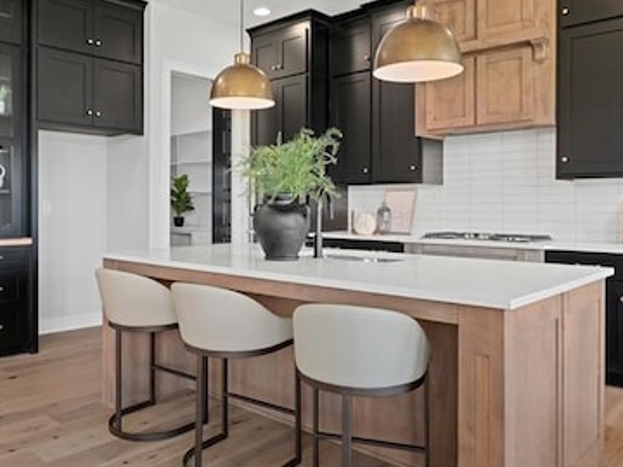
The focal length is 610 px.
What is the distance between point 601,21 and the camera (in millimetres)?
4020

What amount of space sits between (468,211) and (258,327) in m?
3.07

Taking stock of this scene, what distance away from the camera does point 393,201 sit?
5.54m

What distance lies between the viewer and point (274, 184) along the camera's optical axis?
115 inches

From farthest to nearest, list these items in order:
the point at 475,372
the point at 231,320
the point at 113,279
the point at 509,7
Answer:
1. the point at 509,7
2. the point at 113,279
3. the point at 231,320
4. the point at 475,372

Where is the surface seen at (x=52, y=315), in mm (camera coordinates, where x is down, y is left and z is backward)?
(715, 2267, -5261)

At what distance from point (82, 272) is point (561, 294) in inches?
171

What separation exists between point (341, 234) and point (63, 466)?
3.15 m

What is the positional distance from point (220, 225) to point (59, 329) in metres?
2.25

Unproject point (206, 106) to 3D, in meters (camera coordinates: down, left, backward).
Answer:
(-1.52, 1.25, -7.08)

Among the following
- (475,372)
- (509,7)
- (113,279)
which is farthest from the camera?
(509,7)

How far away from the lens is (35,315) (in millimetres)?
4557

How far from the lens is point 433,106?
15.7 ft

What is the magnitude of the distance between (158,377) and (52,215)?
7.61ft

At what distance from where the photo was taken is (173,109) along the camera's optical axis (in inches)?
297

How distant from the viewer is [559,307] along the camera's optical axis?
2295 millimetres

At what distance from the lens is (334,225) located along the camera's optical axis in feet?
19.5

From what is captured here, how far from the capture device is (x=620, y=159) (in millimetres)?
4036

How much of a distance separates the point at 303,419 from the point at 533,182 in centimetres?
269

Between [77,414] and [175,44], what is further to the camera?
[175,44]

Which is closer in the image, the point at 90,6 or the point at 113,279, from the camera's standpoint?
the point at 113,279

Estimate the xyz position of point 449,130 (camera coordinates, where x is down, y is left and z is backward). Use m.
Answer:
(-0.81, -1.06, -4.76)

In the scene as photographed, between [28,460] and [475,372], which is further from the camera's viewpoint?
[28,460]
